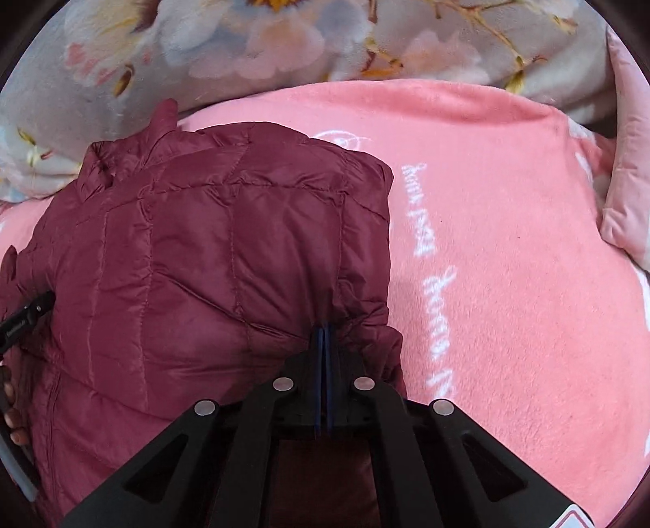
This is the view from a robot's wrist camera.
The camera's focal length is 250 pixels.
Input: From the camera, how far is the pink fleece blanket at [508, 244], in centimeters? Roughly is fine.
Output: 14 cm
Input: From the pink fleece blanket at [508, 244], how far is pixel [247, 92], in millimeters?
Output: 317 mm
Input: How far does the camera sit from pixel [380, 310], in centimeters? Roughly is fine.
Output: 11 cm
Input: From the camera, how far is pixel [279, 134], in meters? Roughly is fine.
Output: 0.18 m
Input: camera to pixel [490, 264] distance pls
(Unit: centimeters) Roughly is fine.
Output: 14 cm
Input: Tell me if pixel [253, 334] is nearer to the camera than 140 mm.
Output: Yes
